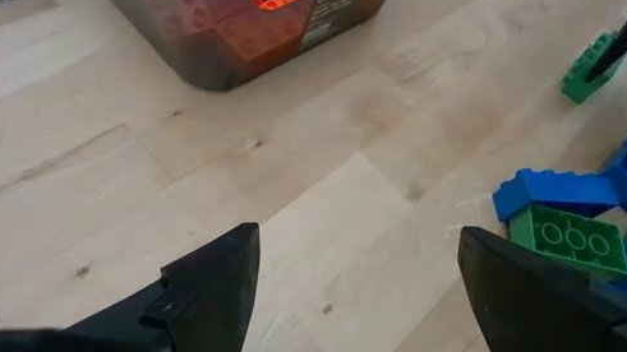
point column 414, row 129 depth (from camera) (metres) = 0.284
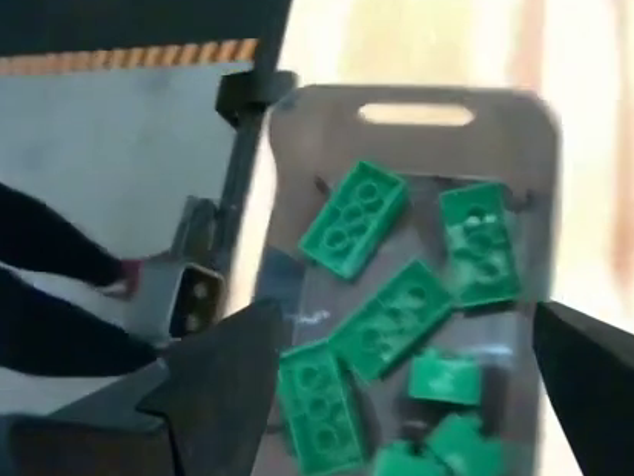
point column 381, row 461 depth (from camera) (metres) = 0.229
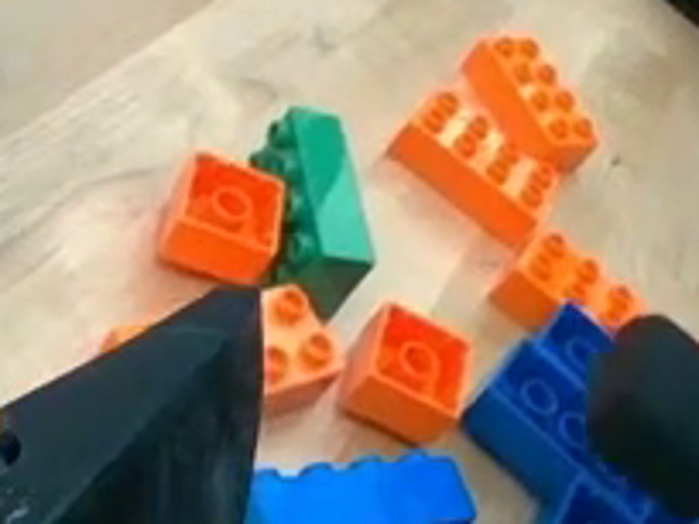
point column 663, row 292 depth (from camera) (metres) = 0.473
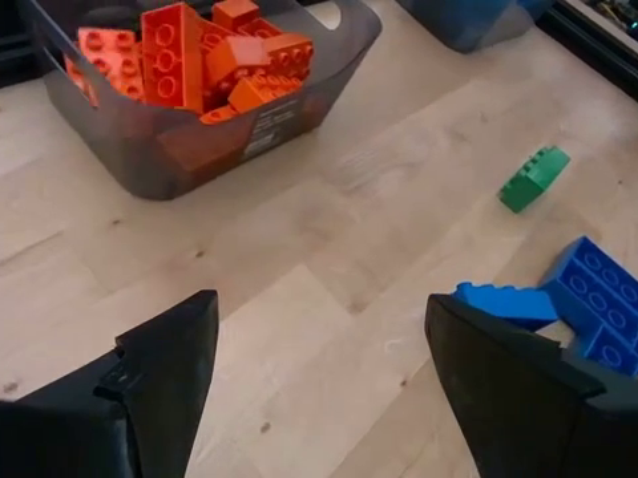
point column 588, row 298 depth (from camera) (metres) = 0.315
